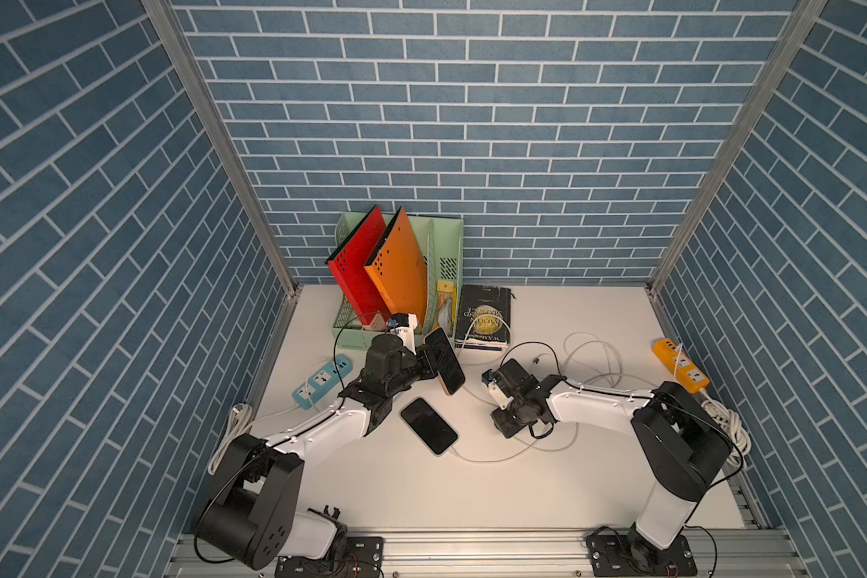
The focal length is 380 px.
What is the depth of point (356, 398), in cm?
64.7
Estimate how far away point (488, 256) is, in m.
1.185
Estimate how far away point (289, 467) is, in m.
0.442
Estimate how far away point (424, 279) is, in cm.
103.6
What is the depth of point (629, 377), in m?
1.017
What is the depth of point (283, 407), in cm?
94.9
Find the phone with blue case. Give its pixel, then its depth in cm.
(436, 435), 91.3 cm
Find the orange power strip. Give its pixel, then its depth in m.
(667, 351), 1.044 m
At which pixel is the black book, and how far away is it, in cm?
(484, 323), 110.2 cm
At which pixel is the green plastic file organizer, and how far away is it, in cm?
(439, 241), 106.9 cm
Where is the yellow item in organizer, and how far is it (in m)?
(446, 317), 1.096 m
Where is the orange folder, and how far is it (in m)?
(393, 264), 0.886 m
